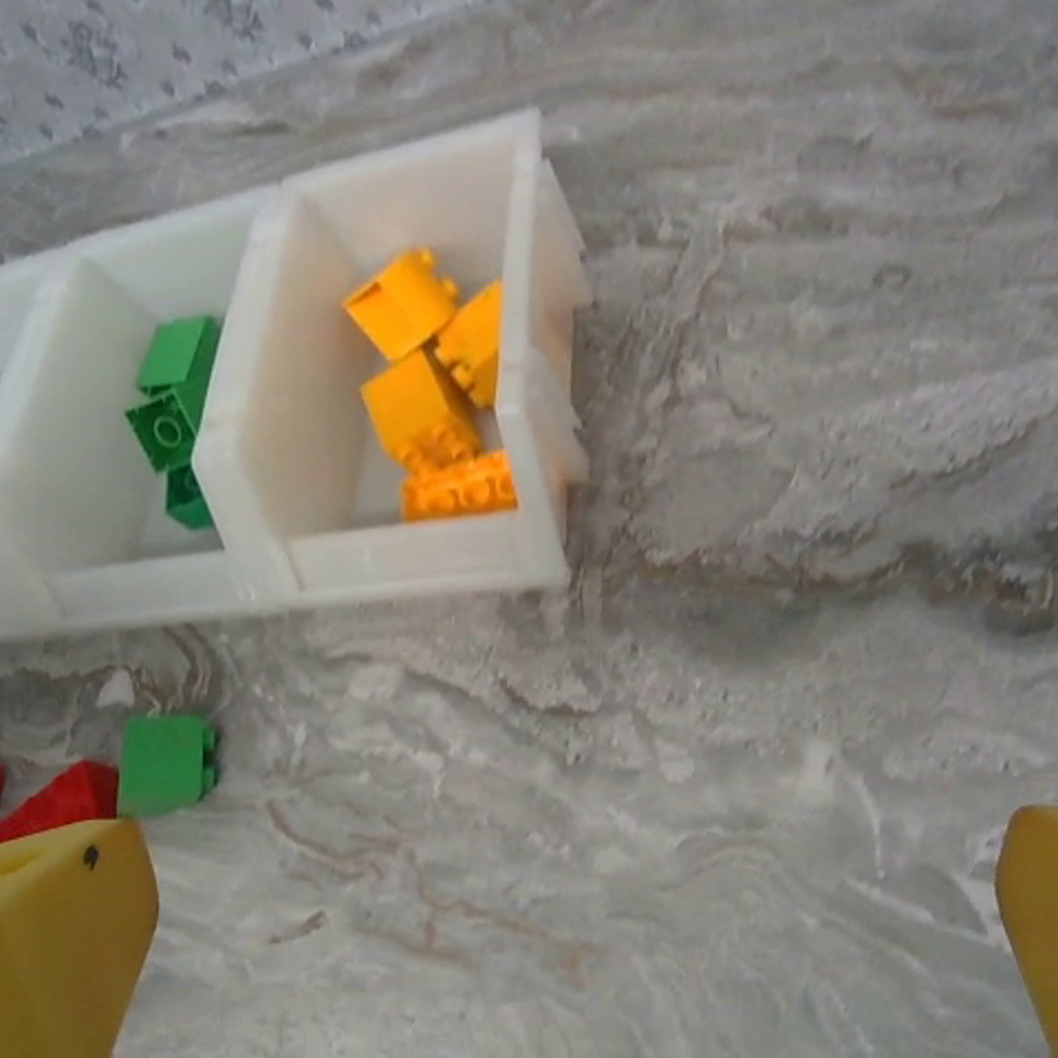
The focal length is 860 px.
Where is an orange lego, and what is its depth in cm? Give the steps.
Location: (404, 303)
Edges: (366, 334), (440, 278)
Apparent size = √((440 − 366)² + (334 − 278)²) = 93 px
Physical size ≈ 3.9 cm
Depth = focal length × physical size ÷ apparent size = 860 × 3.9 ÷ 93 = 36.1 cm
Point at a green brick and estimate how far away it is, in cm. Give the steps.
Location: (164, 770)
Edges: (167, 717), (167, 812)
Apparent size = 812 − 717 = 95 px
Physical size ≈ 3.6 cm
Depth = focal length × physical size ÷ apparent size = 860 × 3.6 ÷ 95 = 32.6 cm
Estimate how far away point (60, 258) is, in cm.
40.5
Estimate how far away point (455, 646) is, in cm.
33.6
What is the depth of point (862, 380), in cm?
32.6
